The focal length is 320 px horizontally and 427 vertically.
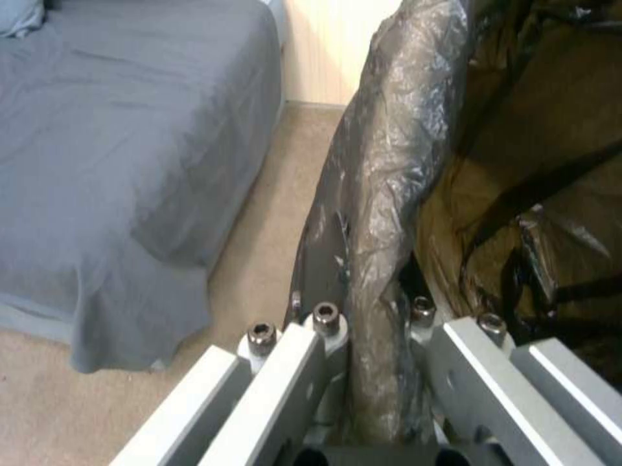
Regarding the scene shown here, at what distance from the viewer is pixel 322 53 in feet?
3.17

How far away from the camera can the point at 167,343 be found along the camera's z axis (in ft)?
1.53

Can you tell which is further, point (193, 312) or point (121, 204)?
point (193, 312)

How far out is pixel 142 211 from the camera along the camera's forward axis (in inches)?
16.01

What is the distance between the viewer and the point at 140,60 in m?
0.62

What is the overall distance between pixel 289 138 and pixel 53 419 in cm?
73.1

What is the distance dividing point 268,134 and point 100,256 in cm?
48.1

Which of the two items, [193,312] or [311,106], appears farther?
[311,106]

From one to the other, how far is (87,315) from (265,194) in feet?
1.66

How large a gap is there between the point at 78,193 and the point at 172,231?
116 mm

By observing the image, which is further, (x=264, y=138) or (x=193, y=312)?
(x=264, y=138)

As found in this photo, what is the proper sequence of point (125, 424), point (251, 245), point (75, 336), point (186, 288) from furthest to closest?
1. point (251, 245)
2. point (125, 424)
3. point (186, 288)
4. point (75, 336)

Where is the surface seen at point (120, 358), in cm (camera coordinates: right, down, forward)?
(-26.0, 12.1, 43.5)

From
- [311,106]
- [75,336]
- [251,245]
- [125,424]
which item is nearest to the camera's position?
[75,336]

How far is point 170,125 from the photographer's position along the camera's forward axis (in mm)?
488

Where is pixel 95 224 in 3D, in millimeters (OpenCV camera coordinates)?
(-256, -14, 378)

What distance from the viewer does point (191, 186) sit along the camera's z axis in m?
0.49

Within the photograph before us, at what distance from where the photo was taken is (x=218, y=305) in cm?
65.5

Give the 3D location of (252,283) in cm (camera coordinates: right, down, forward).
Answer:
(-12.5, 6.9, 68.0)

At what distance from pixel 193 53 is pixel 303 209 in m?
0.35

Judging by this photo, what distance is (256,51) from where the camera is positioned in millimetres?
698

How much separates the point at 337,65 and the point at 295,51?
13.1cm

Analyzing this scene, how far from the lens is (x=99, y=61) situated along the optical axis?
62.3cm
